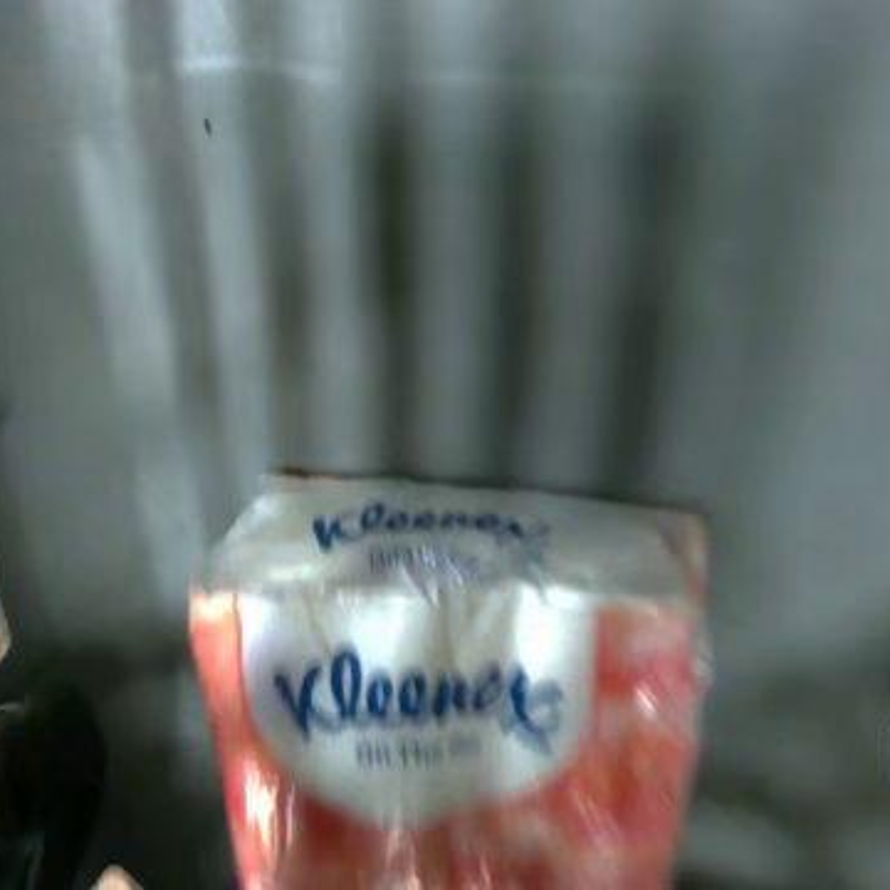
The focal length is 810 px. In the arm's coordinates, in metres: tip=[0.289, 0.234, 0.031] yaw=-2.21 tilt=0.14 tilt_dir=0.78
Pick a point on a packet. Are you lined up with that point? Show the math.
Packet: at (453, 641)
Where the gripper would land: (493, 730)
Error right in the picture ≈ -0.002 m
Error up in the picture ≈ 0.020 m
Picture right, in the arm's axes = (cos(yaw), sin(yaw)) = (cos(-2.21), sin(-2.21)) = (-0.597, -0.803)
Picture up, in the arm's axes = (-sin(yaw), cos(yaw)) = (0.803, -0.597)
Move = error right × picture right + error up × picture up = -0.002 × (-0.597, -0.803) + 0.020 × (0.803, -0.597) = (0.017, -0.010) m
New position = tip + move = (0.289, 0.234) + (0.017, -0.010) = (0.306, 0.224) m
Distance to move = √(0.017² + (-0.010)²) = 0.01972 m
Lined up (within 0.02 m)? 0.01972 < 0.02, so yes
